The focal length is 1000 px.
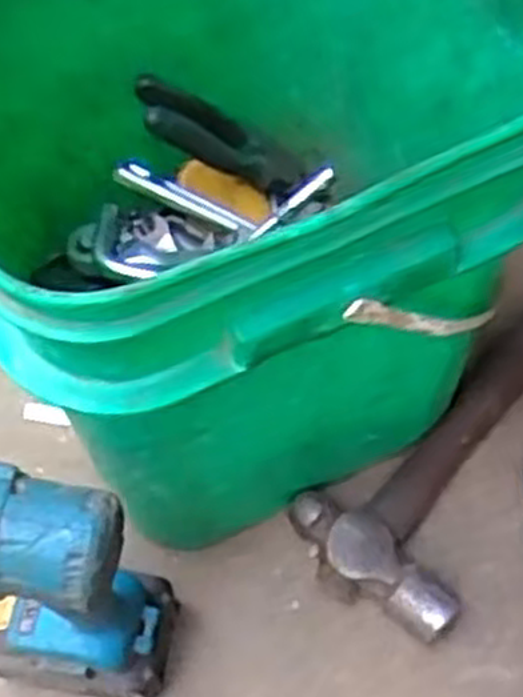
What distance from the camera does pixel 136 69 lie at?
28.15 inches

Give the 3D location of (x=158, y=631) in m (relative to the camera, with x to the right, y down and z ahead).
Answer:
(-0.067, 0.184, 0.637)

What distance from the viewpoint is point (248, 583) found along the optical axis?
71.1 cm

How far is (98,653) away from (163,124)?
363 mm

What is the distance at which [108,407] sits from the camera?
18.94 inches

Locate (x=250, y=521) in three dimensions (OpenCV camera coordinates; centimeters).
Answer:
(-0.8, 12.5, 70.9)

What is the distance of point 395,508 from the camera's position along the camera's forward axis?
2.288ft

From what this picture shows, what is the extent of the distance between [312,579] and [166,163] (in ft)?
1.118

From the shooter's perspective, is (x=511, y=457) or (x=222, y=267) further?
(x=511, y=457)

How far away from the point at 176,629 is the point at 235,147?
36.2 centimetres

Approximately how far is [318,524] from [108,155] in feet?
1.042

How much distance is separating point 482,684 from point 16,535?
35.8 centimetres

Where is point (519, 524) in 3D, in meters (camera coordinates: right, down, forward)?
(0.187, 0.128, 0.719)

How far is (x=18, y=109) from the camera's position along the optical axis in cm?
69.1

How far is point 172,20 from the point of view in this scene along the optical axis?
69.5cm

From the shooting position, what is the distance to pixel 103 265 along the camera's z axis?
0.723m

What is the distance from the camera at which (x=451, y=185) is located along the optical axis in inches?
17.79

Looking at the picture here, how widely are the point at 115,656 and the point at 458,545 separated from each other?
0.848 feet

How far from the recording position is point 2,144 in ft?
2.285
